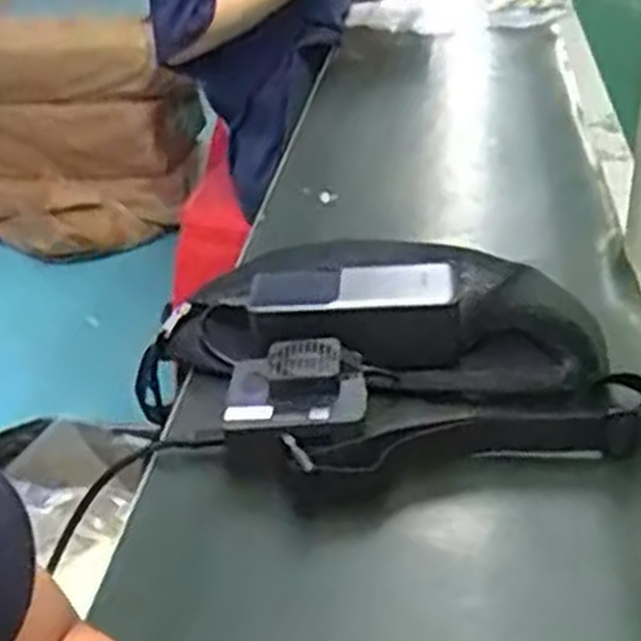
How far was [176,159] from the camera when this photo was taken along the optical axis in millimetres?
2870

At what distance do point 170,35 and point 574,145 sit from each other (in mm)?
556

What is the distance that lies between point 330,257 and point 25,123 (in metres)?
2.291

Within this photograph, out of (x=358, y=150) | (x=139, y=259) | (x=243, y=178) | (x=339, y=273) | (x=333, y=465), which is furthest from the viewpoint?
(x=139, y=259)

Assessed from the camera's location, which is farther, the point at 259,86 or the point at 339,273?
the point at 259,86

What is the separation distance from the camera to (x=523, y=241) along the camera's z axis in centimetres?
90.1

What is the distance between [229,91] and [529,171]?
0.597 metres

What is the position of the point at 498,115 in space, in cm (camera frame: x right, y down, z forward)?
(21.9, -25.1, 120.8)

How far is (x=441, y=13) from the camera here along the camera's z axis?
1.530 meters

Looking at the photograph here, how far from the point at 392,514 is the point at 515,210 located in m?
0.545

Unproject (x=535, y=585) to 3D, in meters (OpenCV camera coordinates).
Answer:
(0.105, 0.129, 0.466)

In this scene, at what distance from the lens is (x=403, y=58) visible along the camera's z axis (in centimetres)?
139.8

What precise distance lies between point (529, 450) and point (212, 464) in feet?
0.596

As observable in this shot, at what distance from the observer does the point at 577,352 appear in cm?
57.9

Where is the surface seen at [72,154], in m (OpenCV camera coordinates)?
(-0.643, -0.431, 2.699)

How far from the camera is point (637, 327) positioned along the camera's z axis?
648 millimetres

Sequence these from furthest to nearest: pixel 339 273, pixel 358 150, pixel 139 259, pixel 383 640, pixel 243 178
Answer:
pixel 139 259 → pixel 243 178 → pixel 358 150 → pixel 339 273 → pixel 383 640

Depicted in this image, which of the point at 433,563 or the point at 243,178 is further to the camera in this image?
the point at 243,178

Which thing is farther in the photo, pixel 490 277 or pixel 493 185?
pixel 493 185

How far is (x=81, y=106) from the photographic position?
277.3cm

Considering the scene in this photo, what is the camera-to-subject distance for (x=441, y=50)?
1.368 meters

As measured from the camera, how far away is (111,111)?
2750 mm

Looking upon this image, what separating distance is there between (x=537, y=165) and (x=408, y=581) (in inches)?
25.43
